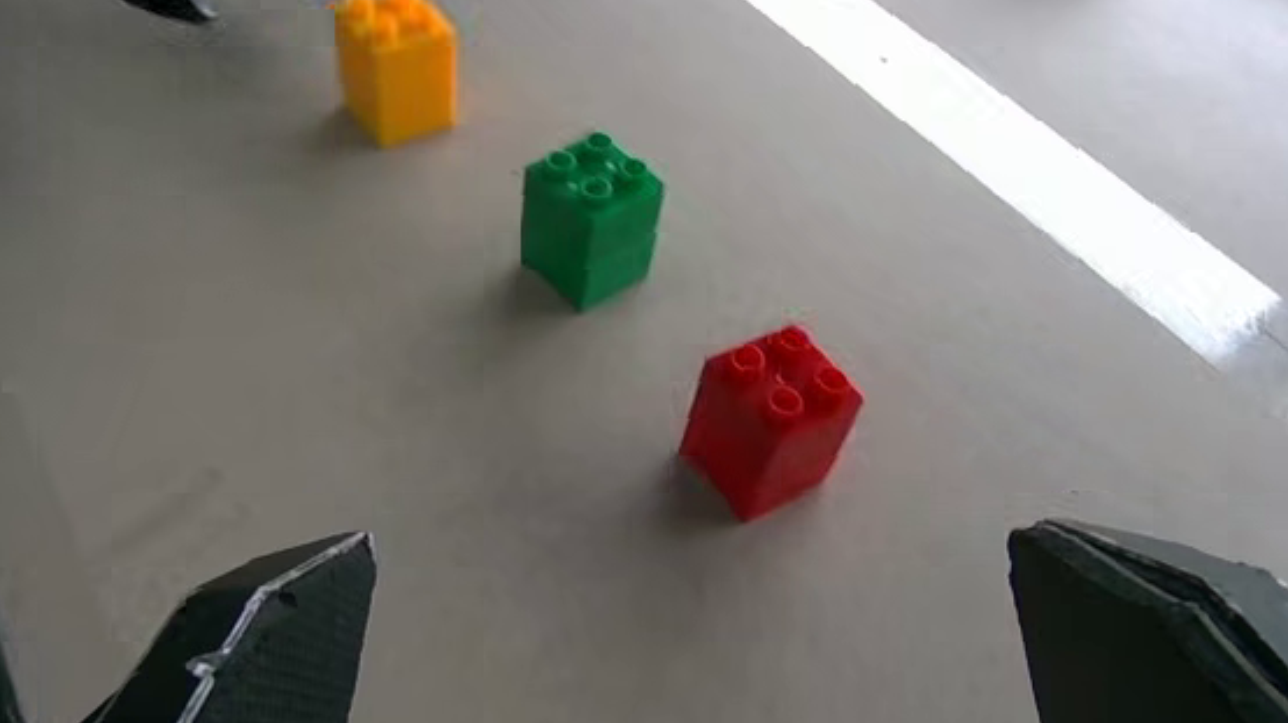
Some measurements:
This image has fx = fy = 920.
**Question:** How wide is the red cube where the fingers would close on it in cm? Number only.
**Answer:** 4.7

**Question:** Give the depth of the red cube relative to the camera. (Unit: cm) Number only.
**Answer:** 22.2

